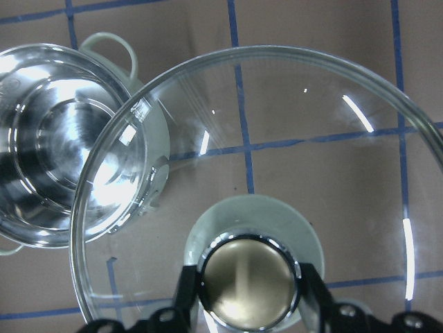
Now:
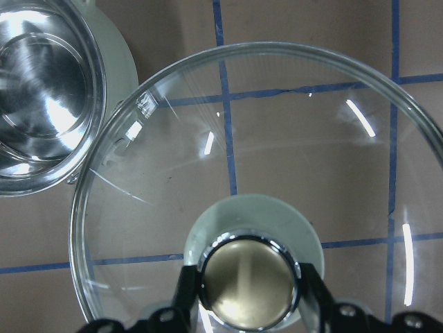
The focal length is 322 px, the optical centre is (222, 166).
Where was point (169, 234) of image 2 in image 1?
hidden
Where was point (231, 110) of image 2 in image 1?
[252, 160]
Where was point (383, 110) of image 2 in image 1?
[393, 158]
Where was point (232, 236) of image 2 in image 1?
moved
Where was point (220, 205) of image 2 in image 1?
moved
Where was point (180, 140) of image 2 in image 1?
[206, 189]
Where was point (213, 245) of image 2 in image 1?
moved
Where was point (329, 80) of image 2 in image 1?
[341, 132]
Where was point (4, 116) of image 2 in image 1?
[47, 172]
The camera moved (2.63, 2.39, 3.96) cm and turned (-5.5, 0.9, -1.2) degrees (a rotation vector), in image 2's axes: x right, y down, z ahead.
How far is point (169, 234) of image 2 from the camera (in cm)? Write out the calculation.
Same point in image 1: hidden, so can't triangulate
Estimated depth ≈ 48.0 cm
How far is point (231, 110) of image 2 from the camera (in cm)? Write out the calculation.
Same point in image 1: (252, 160)
Lens distortion: small
With the camera's turn undone = (252, 160) rotated by (5.5, -0.9, 1.2) degrees = (248, 130)
Parallax in y = 130 − 110 = 20 px
Pixels from centre = 130 − 166 = -36 px
Depth = (focal length × move down − pixels from centre × move ahead) / parallax = (322 × 2.39 − (-36) × 3.96) / 20 = (769.58 − (-142.56)) / 20 = 912.14 / 20 = 45.6 cm
